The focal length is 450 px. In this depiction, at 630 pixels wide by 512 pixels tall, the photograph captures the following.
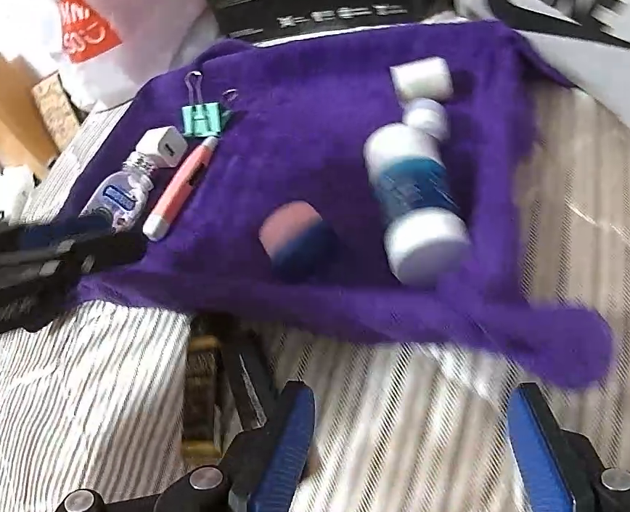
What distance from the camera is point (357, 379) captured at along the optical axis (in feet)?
0.642

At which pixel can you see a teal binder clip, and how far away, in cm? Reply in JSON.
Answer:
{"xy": [203, 119], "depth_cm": 34.1}

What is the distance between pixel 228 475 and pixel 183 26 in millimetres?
457

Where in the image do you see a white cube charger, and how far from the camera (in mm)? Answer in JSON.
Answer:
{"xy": [161, 146], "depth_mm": 329}

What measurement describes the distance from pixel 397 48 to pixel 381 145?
11.5 cm

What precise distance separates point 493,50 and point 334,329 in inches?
7.40

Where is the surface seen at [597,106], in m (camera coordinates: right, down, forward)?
(0.170, -0.097, 0.225)

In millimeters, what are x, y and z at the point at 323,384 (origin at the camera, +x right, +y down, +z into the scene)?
(3, 59, 201)

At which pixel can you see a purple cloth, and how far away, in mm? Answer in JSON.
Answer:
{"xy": [330, 126], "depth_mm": 292}

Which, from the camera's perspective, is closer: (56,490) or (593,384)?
(593,384)

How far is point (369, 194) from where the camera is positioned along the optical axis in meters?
0.246

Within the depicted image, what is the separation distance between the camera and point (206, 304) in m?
0.224

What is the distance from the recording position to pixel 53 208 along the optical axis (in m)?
0.431

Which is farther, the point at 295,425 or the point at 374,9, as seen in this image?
the point at 374,9

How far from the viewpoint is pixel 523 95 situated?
21.9 centimetres

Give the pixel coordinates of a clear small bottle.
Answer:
(120, 199)

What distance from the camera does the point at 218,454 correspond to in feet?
0.652

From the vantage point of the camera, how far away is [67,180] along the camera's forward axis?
1.482ft

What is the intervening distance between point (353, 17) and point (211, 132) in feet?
0.541

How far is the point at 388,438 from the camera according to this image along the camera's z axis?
0.575ft

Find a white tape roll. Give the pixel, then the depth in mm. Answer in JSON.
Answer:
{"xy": [421, 75], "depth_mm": 250}
